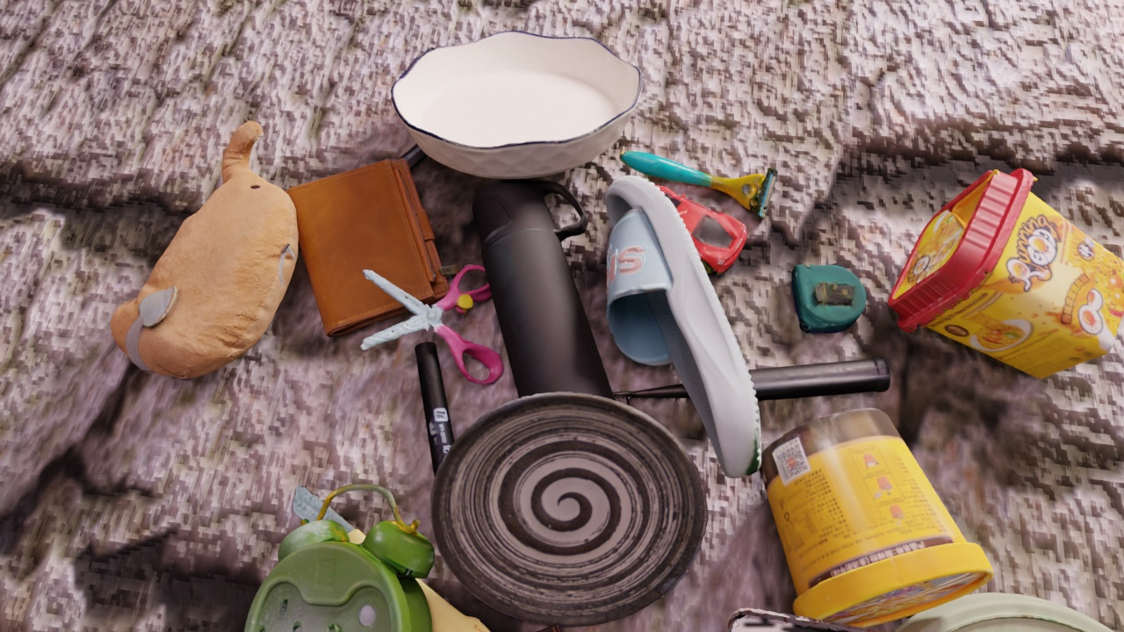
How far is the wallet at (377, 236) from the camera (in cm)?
66.2
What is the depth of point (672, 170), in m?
0.67
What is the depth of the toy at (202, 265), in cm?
64.5
